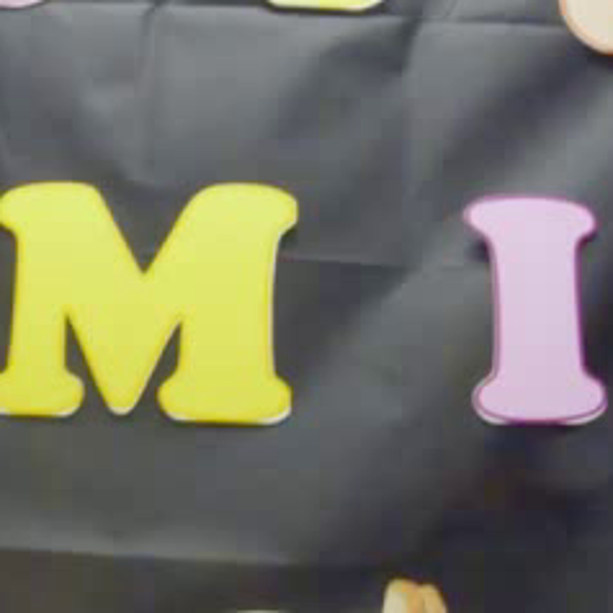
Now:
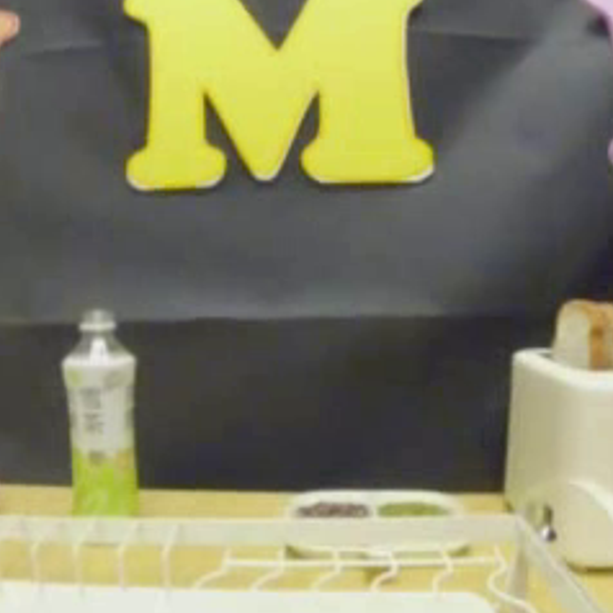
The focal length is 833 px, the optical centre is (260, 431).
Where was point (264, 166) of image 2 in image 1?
[120, 398]
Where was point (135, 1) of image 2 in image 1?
[7, 207]
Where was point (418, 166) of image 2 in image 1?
[274, 407]
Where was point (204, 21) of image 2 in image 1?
[73, 236]
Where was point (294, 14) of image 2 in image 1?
[164, 233]
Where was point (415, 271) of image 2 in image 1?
[262, 517]
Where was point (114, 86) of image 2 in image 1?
out of view
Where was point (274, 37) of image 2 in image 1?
[141, 259]
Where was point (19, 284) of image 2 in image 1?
out of view
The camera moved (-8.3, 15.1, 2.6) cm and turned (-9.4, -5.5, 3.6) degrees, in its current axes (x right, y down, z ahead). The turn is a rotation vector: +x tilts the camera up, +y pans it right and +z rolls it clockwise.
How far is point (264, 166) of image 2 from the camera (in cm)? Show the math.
Match in image 1: (120, 398)
Lens distortion: too large to triangulate
Depth ≈ 88.4 cm
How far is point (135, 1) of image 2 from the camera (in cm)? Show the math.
Match in image 1: (7, 207)
Lens distortion: too large to triangulate
Depth ≈ 85.1 cm
